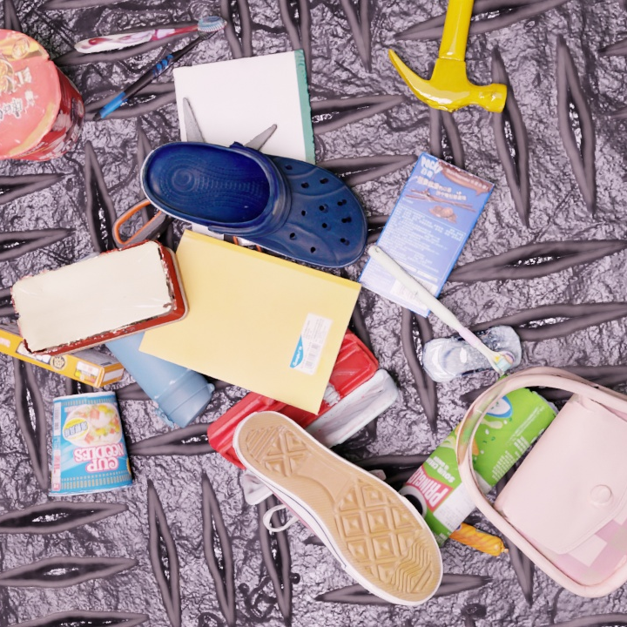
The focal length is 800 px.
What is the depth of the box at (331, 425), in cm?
85.2
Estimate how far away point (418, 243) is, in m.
0.845
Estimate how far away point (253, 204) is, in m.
0.786
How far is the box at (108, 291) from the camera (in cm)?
83.4
